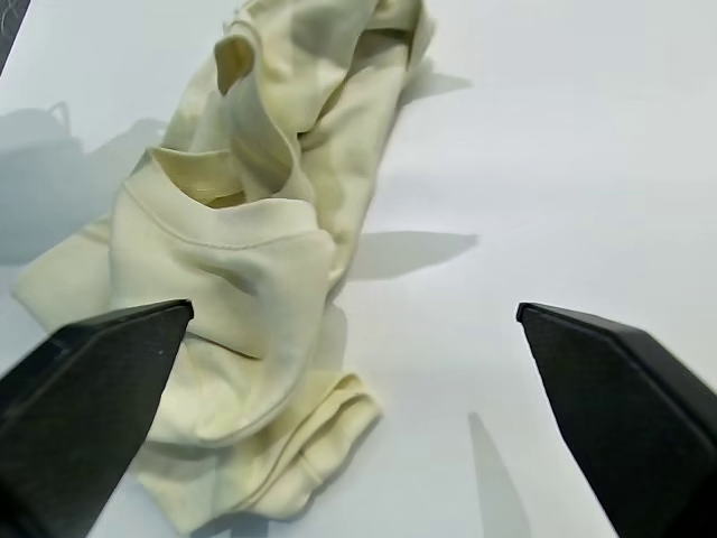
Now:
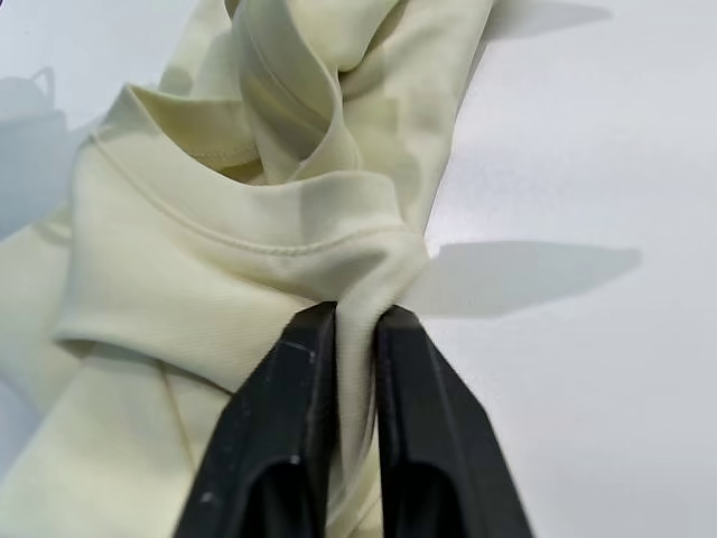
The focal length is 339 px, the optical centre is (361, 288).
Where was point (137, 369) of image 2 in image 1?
hidden
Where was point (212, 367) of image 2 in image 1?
[218, 331]
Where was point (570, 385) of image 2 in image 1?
[458, 342]
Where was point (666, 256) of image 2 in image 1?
[523, 257]
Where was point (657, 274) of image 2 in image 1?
[517, 269]
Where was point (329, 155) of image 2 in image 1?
[298, 187]
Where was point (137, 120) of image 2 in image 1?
[156, 158]
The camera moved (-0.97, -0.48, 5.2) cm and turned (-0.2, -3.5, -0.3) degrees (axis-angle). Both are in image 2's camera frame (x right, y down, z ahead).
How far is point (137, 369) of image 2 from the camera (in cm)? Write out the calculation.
Same point in image 1: hidden, so can't triangulate
Depth ≈ 10.8 cm
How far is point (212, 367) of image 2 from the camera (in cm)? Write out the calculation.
Same point in image 1: (218, 331)
Lens distortion: small
Corrected for the turn = (218, 331) rotated by (0.2, 3.5, 0.3) degrees = (242, 328)
Disparity in y = 328 − 367 = -39 px
Pixels from centre = 328 − 288 = 40 px
Depth = (focal length × move down − pixels from centre × move ahead) / disparity = (339 × (-0.48) − 40 × 5.2) / (-39) = (-162.72 − 208) / (-39) = -370.72 / (-39) = 9.5 cm
